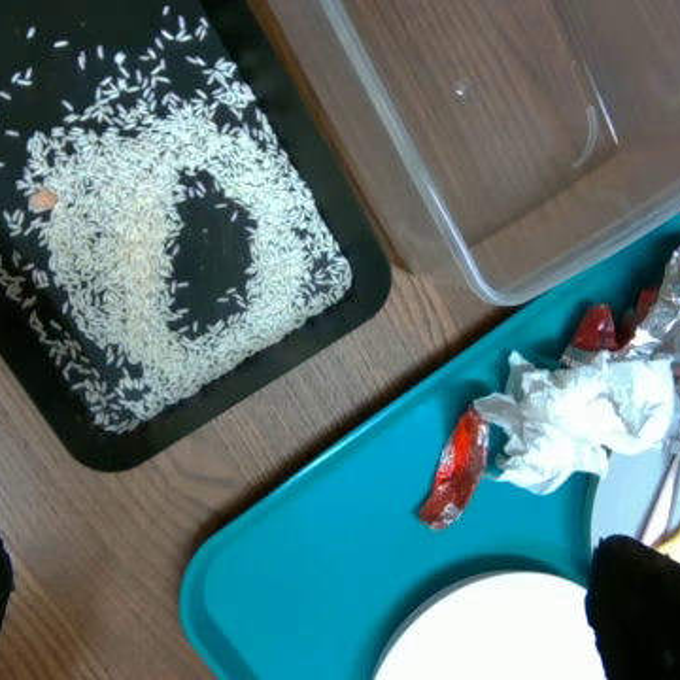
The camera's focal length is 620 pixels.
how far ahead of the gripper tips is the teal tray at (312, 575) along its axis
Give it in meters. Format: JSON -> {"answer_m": 0.199}
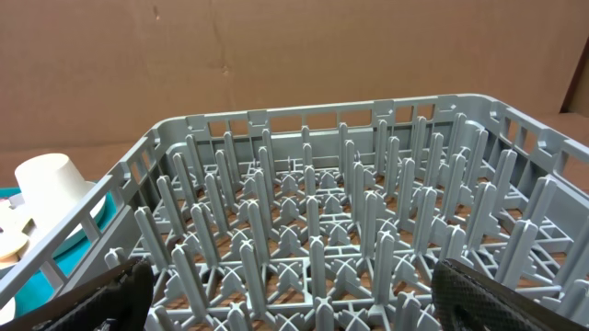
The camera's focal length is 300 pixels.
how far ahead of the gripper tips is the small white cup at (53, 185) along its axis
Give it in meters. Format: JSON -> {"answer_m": 0.259}
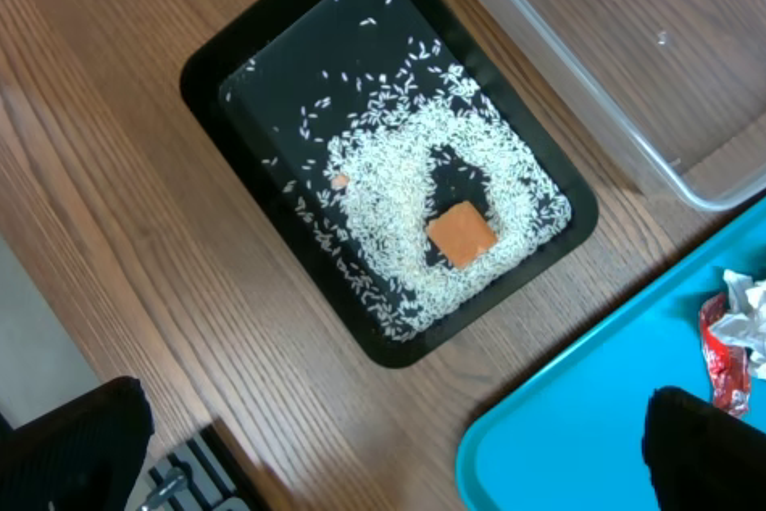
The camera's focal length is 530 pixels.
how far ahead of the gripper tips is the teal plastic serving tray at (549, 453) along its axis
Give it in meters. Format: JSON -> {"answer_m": 0.197}
